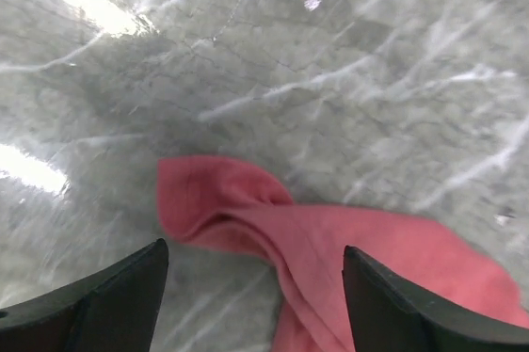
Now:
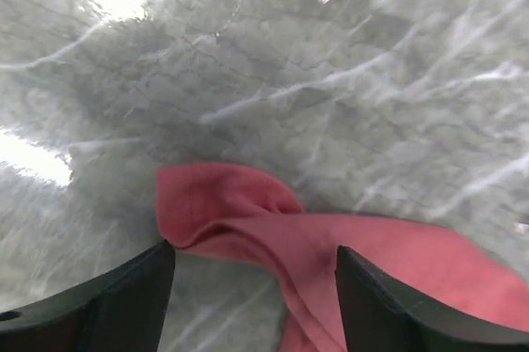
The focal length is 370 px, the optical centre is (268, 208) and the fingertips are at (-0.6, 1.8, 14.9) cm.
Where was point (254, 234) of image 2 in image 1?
[250, 223]
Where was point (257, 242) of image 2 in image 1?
[252, 231]
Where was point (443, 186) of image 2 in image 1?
[426, 180]
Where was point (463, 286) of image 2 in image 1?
[447, 274]
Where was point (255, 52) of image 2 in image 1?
[249, 55]
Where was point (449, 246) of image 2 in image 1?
[433, 236]
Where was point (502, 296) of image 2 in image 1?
[484, 285]
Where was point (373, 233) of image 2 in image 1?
[361, 224]
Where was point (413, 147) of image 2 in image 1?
[397, 143]
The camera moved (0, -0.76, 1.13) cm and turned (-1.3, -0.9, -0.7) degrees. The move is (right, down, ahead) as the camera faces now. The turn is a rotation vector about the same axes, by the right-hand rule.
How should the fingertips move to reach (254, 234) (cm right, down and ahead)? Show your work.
In image 1: (250, 223)
Lens distortion: small
Without the rotation = (250, 223) rotated by (1.3, 0.9, 0.7) degrees = (256, 214)
Shift in y = 214 - 234 = -20 px
Pixels from centre = 214 - 208 = 6 px
Depth = (focal length * move down - pixels from centre * move ahead) / shift = (370 * (-0.76) - 6 * 1.13) / (-20) = (-281.2 - 6.78) / (-20) = -287.98 / (-20) = 14.4 cm
Right of the camera = (x - centre x) * depth / focal length = (254 - 268) * 14.4 / 370 = -0.5 cm
Down from the camera = (y - centre y) * depth / focal length = (234 - 208) * 14.4 / 370 = 1.0 cm
Offset = (right, down, depth) - fingertips = (-0.5, 1.0, 14.4) - (-0.6, 1.8, 14.9) = (0.1, -0.8, -0.5) cm
Between the fingers? yes
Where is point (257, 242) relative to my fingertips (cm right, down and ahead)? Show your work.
In image 1: (252, 231)
Lens distortion: small
Without the rotation = (252, 231) rotated by (1.3, 0.9, 0.7) degrees = (258, 222)
Shift in y = 222 - 242 = -20 px
Pixels from centre = 222 - 208 = 14 px
Depth = (focal length * move down - pixels from centre * move ahead) / shift = (370 * (-0.76) - 14 * 1.13) / (-20) = (-281.2 - 15.82) / (-20) = -297.02 / (-20) = 14.9 cm
Right of the camera = (x - centre x) * depth / focal length = (257 - 268) * 14.9 / 370 = -0.4 cm
Down from the camera = (y - centre y) * depth / focal length = (242 - 208) * 14.9 / 370 = 1.4 cm
Offset = (right, down, depth) - fingertips = (-0.4, 1.4, 14.9) - (-0.6, 1.8, 14.9) = (0.2, -0.4, 0.0) cm
Between the fingers? yes
